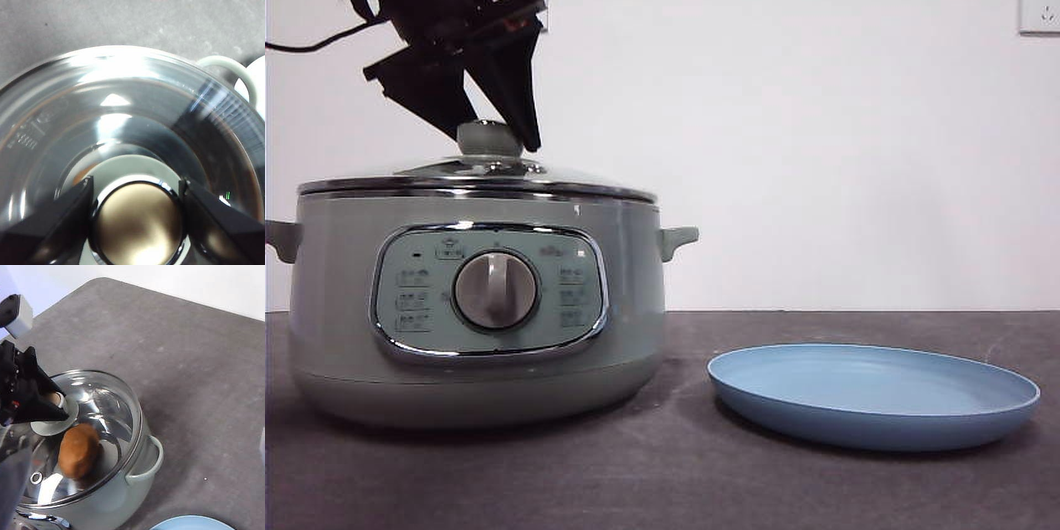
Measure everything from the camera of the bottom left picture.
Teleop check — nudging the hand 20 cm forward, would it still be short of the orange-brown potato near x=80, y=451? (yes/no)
Yes.
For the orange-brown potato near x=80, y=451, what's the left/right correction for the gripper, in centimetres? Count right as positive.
-10.4
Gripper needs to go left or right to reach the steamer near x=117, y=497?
left
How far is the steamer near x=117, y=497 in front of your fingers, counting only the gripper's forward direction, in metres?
0.252
